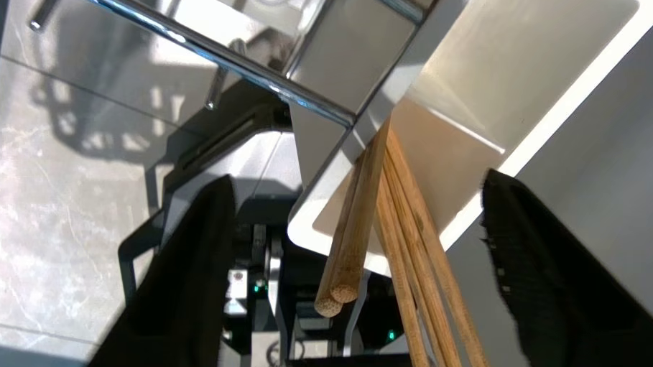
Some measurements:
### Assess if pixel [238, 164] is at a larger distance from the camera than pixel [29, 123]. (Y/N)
N.

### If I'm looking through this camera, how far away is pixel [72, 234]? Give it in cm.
Roughly 86.5 cm.

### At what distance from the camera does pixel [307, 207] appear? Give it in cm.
Roughly 19.5 cm.

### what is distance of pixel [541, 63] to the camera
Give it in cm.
Roughly 20.3 cm.

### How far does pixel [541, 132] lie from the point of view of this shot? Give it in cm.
Roughly 21.0 cm.

